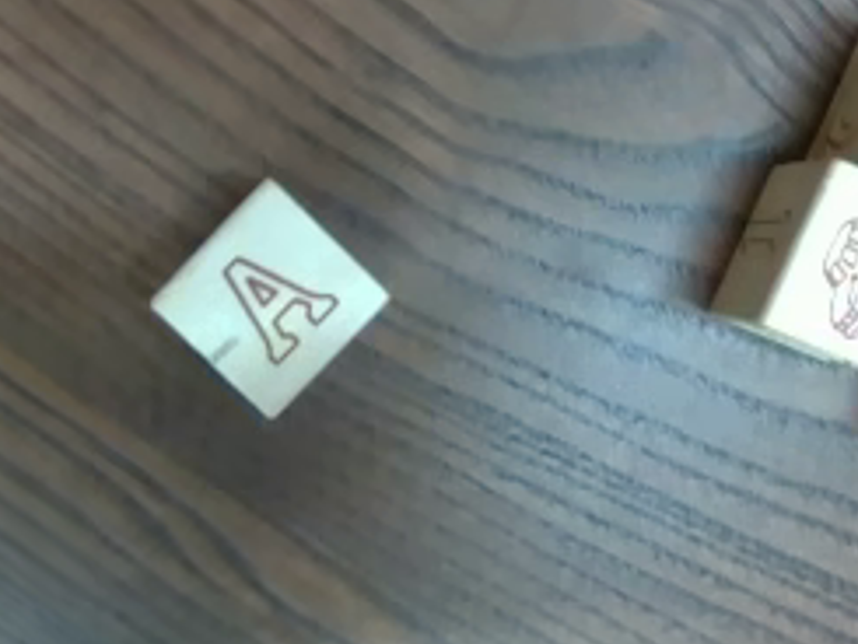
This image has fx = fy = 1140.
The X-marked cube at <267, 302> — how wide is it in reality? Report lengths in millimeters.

29 millimeters.

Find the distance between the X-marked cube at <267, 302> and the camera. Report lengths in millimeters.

195 millimeters.

